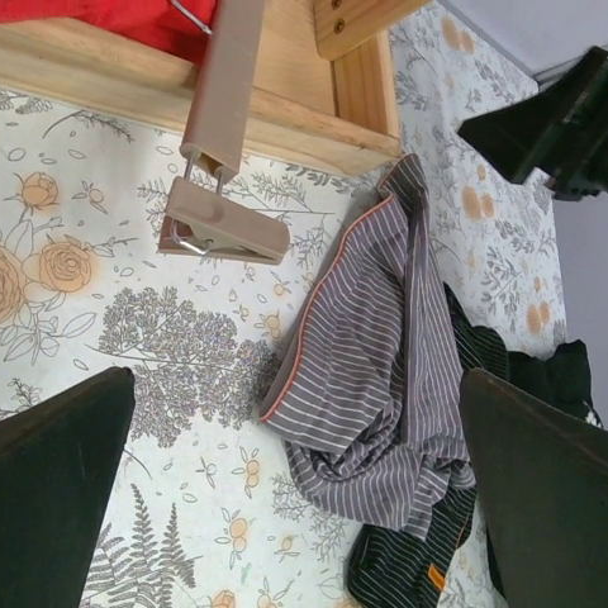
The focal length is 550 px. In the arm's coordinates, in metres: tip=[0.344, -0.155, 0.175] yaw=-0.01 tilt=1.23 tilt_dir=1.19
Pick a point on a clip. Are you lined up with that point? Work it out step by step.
Clip: at (210, 228)
Where the gripper would land if lowered vertically: (55, 396)
Gap right in the image: about 0.021 m
Gap up in the image: about 0.067 m
Image right, in the arm's axes = (cos(yaw), sin(yaw)) = (cos(-0.01), sin(-0.01)) = (1.000, -0.010)
Image up, in the arm's axes = (-sin(yaw), cos(yaw)) = (0.010, 1.000)
Move = gap right * image right + gap up * image up = 0.021 * (1.000, -0.010) + 0.067 * (0.010, 1.000) = (0.022, 0.067) m
Goal = tip + move = (0.344, -0.155) + (0.022, 0.067) = (0.366, -0.088) m
Length of the move = sqrt(0.022^2 + 0.067^2) = 0.071 m
Lined up (within 0.02 m)? 0.071 >= 0.02, so no
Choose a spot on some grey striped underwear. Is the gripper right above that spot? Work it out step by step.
Grey striped underwear: at (360, 411)
Where the gripper would land if lowered vertically: (55, 396)
Gap right in the image: about 0.188 m
Gap up in the image: about -0.005 m
Image right, in the arm's axes = (cos(yaw), sin(yaw)) = (cos(-0.01), sin(-0.01)) = (1.000, -0.010)
Image up, in the arm's axes = (-sin(yaw), cos(yaw)) = (0.010, 1.000)
Move = gap right * image right + gap up * image up = 0.188 * (1.000, -0.010) + (-0.005) * (0.010, 1.000) = (0.188, -0.007) m
Goal = tip + move = (0.344, -0.155) + (0.188, -0.007) = (0.532, -0.162) m
Length of the move = sqrt(0.188^2 + (-0.007)^2) = 0.188 m
Lined up (within 0.02 m)? 0.188 >= 0.02, so no
